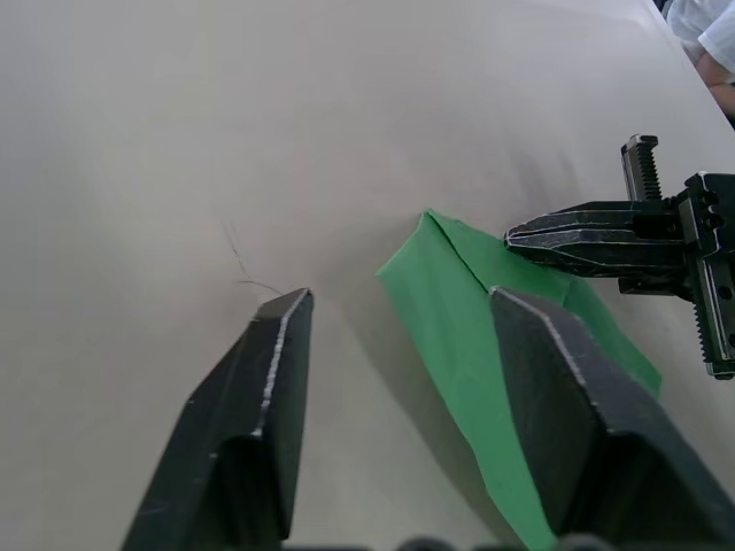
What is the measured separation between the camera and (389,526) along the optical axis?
0.436 feet

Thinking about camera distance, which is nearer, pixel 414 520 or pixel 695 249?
pixel 414 520

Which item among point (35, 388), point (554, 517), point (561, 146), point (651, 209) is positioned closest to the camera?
point (554, 517)

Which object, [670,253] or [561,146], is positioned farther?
[561,146]

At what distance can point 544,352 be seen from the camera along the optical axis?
7.2 cm

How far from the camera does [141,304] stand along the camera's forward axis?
0.125 m

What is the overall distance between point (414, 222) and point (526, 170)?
10.3 cm

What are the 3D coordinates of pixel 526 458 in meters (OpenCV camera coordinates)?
(0.027, 0.032, 0.078)

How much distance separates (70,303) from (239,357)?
0.075 meters

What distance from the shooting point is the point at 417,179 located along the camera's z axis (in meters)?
0.203

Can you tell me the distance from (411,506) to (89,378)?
99 mm

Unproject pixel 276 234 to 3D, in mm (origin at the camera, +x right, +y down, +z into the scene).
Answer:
(-31, -14, 156)

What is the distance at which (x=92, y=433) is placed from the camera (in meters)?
0.108

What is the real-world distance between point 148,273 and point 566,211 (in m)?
0.167

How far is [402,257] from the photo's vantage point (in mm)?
169

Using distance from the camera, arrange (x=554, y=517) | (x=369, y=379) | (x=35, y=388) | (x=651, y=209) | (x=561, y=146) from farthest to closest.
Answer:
(x=561, y=146), (x=651, y=209), (x=369, y=379), (x=35, y=388), (x=554, y=517)

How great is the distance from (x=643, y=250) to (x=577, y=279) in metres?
0.041

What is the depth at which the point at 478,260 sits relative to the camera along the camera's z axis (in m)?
0.191

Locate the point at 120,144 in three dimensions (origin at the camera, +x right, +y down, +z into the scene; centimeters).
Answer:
(-7.9, -4.2, 14.3)

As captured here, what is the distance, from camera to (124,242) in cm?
13.0

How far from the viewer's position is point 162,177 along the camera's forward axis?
0.145 meters

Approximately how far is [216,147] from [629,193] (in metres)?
0.203

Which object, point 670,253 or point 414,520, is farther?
point 670,253
